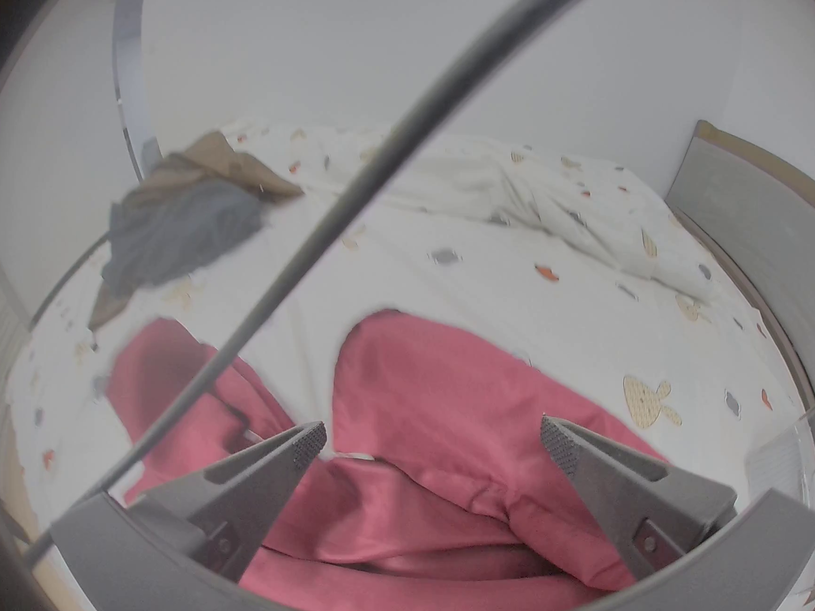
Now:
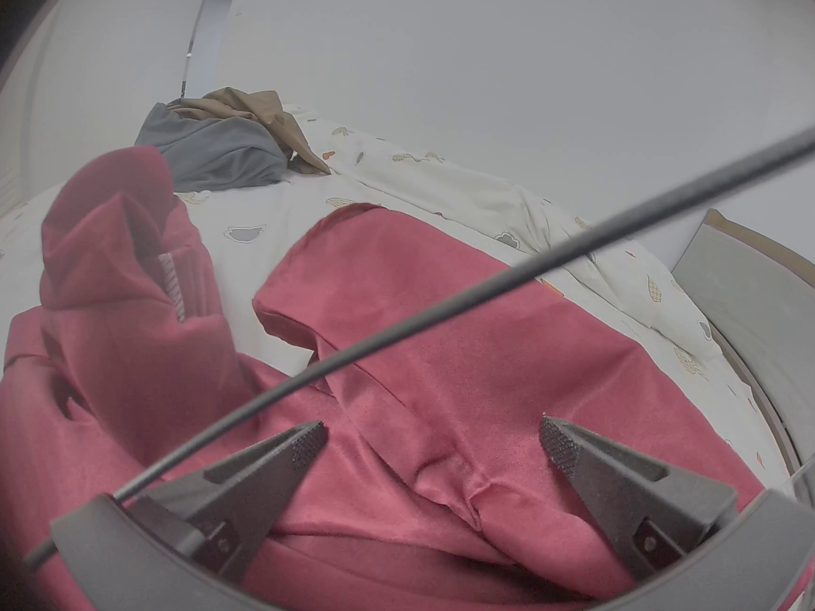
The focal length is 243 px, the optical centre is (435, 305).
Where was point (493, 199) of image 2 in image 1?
[472, 179]
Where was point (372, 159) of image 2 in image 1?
[339, 161]
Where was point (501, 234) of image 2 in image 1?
[489, 215]
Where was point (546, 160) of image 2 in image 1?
[517, 102]
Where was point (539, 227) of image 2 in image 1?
[526, 201]
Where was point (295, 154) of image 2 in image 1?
[263, 188]
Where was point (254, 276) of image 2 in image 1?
[291, 367]
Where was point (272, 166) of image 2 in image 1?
[249, 217]
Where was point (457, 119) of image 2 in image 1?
[412, 82]
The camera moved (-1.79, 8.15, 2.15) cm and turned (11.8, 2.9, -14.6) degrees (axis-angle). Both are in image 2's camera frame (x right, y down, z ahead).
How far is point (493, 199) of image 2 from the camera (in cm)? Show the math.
In image 1: (472, 179)
Lens distortion: too large to triangulate
Depth ~ 43.0 cm
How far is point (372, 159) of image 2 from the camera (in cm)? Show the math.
In image 1: (339, 161)
Lens distortion: too large to triangulate
Depth ~ 53.3 cm
